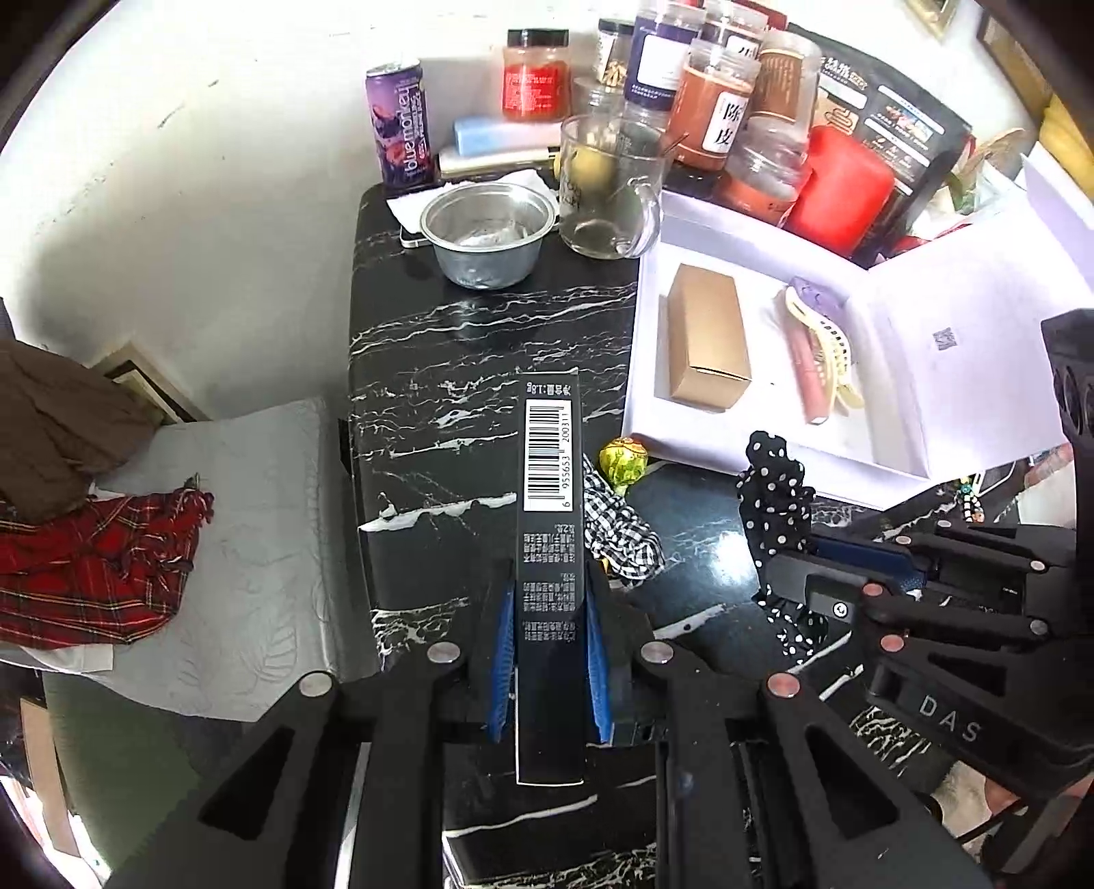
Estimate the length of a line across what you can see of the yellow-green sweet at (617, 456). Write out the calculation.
Actual span ≈ 2.7 cm
Endpoints: (606, 444), (639, 479)
Span in the image = √((639 − 606)² + (479 − 444)²) = 48 px
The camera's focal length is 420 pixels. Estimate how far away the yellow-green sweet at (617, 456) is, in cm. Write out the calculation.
Depth = focal length × actual span / span in the image = 420 × 2.7 / 48 = 23.6 cm
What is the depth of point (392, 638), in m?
0.203
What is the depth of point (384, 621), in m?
0.207
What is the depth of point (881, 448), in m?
0.258
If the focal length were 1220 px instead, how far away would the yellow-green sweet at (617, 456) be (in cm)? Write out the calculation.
Depth = focal length × actual span / span in the image = 1220 × 2.7 / 48 = 68.6 cm
